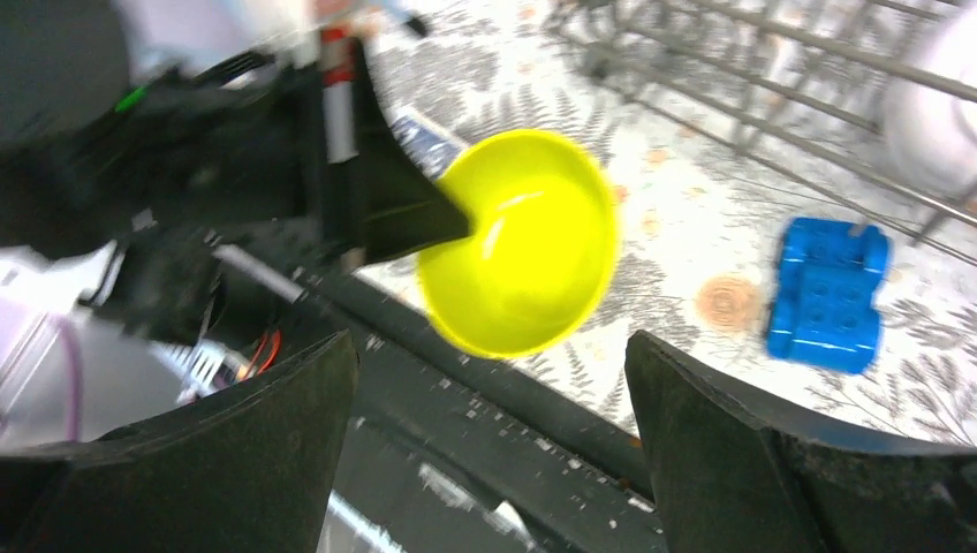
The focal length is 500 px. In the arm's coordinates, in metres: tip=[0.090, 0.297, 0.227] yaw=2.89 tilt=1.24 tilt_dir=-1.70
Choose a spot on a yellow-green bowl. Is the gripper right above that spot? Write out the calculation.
Yellow-green bowl: at (514, 281)
Spot straight below the gripper: (606, 410)
Gap right in the image ≈ -0.031 m
Gap up in the image ≈ 0.063 m
Image right, in the arm's axes = (cos(yaw), sin(yaw)) = (cos(2.89), sin(2.89)) = (-0.969, 0.249)
Image up, in the arm's axes = (-sin(yaw), cos(yaw)) = (-0.249, -0.969)
Move = gap right · image right + gap up · image up = -0.031 · (-0.969, 0.249) + 0.063 · (-0.249, -0.969) = (0.014, -0.069) m
Target = tip + move = (0.090, 0.297) + (0.014, -0.069) = (0.104, 0.228) m
Distance to move = √(0.014² + (-0.069)²) = 0.070 m
Lined up (within 0.02 m)? 0.070 ≥ 0.02, so no
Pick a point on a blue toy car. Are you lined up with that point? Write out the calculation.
Blue toy car: at (825, 322)
Spot straight below the gripper: (606, 410)
Gap right in the image ≈ 0.134 m
Gap up in the image ≈ 0.041 m
Image right, in the arm's axes = (cos(yaw), sin(yaw)) = (cos(2.89), sin(2.89)) = (-0.969, 0.249)
Image up, in the arm's axes = (-sin(yaw), cos(yaw)) = (-0.249, -0.969)
Move = gap right · image right + gap up · image up = 0.134 · (-0.969, 0.249) + 0.041 · (-0.249, -0.969) = (-0.140, -0.006) m
Target = tip + move = (0.090, 0.297) + (-0.140, -0.006) = (-0.050, 0.291) m
Distance to move = √((-0.140)² + (-0.006)²) = 0.140 m
Lined up (within 0.02 m)? 0.140 ≥ 0.02, so no
